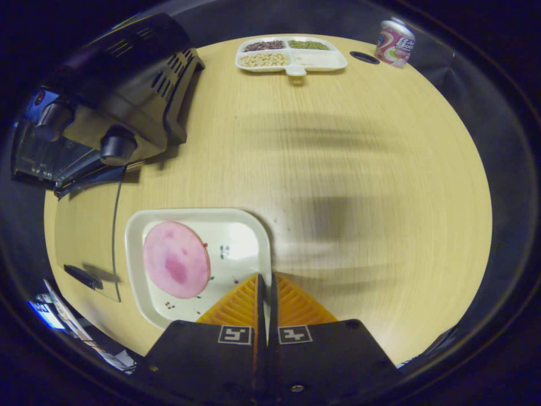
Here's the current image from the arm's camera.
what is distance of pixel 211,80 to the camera 18.7 cm
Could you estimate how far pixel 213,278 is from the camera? 13.9 cm
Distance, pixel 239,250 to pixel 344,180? 11.0 cm
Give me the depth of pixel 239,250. 14.2 cm
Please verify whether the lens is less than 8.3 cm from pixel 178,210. no
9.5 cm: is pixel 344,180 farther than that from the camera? yes
